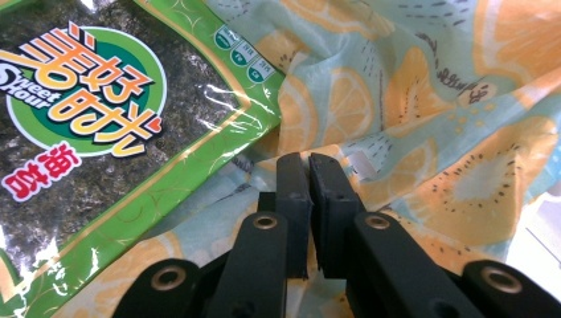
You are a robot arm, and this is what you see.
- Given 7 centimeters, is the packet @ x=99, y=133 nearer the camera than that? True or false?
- false
